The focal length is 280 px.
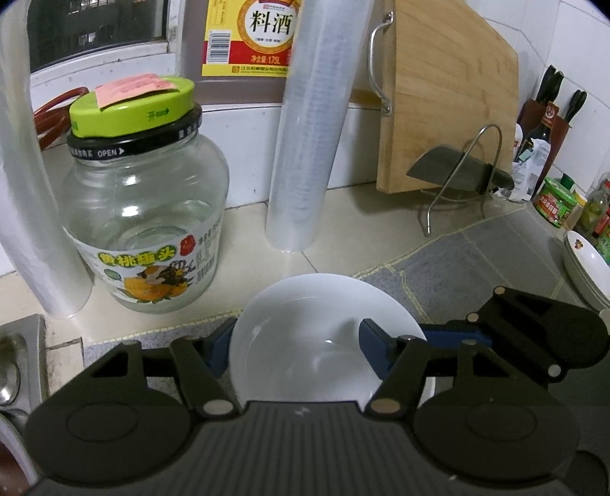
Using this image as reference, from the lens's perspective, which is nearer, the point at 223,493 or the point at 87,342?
the point at 223,493

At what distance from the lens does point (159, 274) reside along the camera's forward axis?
14.9cm

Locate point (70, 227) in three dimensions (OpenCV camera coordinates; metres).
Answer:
(-0.125, -0.014, 0.115)

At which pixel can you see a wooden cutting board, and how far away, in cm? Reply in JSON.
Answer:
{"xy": [446, 99], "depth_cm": 24.4}

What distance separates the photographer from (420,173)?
0.262m

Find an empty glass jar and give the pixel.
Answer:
(145,217)

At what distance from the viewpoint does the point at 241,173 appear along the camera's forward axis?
26.8cm

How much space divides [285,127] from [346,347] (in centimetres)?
15.4

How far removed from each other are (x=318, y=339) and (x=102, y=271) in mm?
139

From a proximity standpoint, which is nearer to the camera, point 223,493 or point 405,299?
point 223,493

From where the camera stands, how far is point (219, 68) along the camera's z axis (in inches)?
7.66

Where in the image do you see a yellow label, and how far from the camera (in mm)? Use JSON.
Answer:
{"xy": [248, 34], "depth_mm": 179}

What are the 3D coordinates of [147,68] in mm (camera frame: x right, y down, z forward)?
(-172, -207, 229)

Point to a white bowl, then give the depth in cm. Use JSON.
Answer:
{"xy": [305, 327], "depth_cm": 17.0}

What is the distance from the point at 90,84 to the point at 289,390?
1.145 feet

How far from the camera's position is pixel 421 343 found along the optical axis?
0.309 ft

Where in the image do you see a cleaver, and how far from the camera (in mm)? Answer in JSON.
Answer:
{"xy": [457, 171], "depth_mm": 291}

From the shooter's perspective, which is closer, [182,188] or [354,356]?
[182,188]

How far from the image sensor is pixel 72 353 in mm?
146

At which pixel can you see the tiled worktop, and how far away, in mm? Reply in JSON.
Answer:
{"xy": [343, 228], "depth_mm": 297}

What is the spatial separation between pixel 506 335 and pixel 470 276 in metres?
0.182

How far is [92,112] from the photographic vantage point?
88 mm

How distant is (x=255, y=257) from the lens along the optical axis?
0.811 ft
